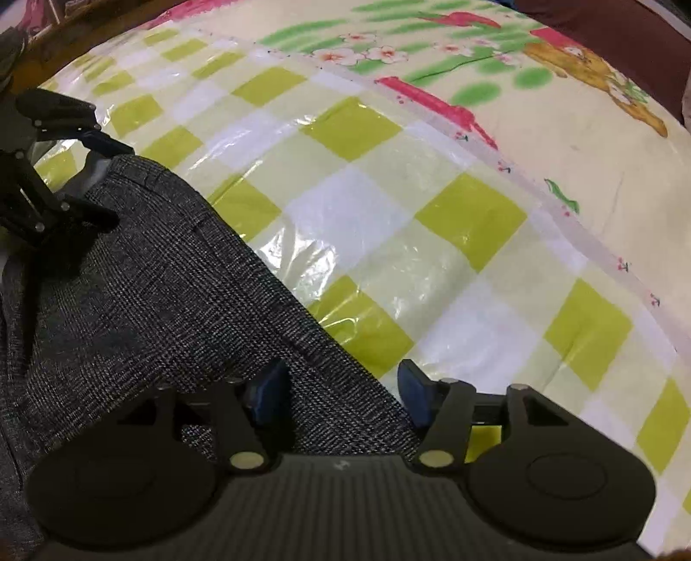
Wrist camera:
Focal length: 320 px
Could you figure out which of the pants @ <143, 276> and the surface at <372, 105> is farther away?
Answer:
surface at <372, 105>
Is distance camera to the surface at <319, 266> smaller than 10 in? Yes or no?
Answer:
Yes.
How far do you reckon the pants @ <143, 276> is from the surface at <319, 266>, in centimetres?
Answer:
9.9
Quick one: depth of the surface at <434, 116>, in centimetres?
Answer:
23.1
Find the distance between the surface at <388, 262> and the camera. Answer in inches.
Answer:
7.1
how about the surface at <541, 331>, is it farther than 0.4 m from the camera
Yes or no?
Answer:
No.
